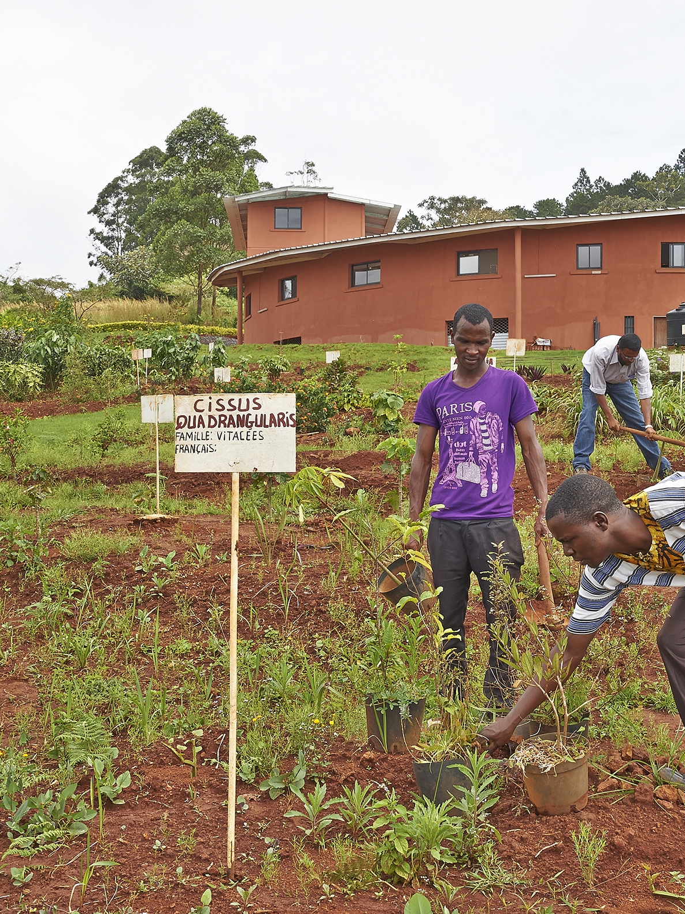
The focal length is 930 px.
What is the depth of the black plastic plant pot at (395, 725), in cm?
382.8
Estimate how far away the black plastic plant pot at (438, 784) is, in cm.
327.7
